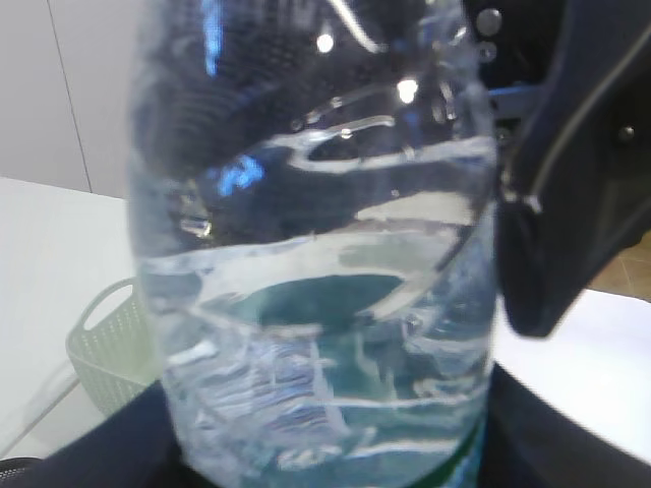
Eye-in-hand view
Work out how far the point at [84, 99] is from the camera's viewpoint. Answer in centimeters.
It's roughly 122.2 cm from the lens.

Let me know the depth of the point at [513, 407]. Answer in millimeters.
Depth: 81 mm.

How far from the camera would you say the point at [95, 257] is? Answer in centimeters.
Depth: 72.0 cm.

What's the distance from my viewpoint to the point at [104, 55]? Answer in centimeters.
Around 125.3 cm.

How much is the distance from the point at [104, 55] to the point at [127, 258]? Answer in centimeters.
About 76.1 cm.

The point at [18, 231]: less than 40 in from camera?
Yes.

